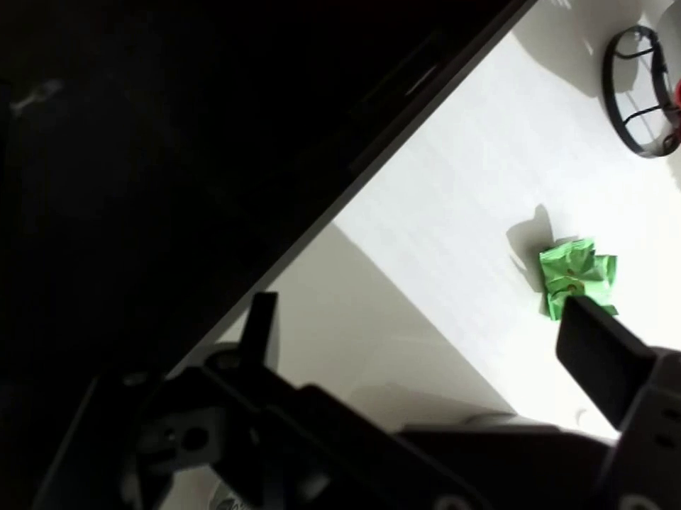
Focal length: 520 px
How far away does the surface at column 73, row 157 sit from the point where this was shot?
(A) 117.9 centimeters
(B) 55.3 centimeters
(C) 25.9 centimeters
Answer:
A
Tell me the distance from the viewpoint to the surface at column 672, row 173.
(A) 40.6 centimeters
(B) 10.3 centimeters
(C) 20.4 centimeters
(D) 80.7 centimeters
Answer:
D
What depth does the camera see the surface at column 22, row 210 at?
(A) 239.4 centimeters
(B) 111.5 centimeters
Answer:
B
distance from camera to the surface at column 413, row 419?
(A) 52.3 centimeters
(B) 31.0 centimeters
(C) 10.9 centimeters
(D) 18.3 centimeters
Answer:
A
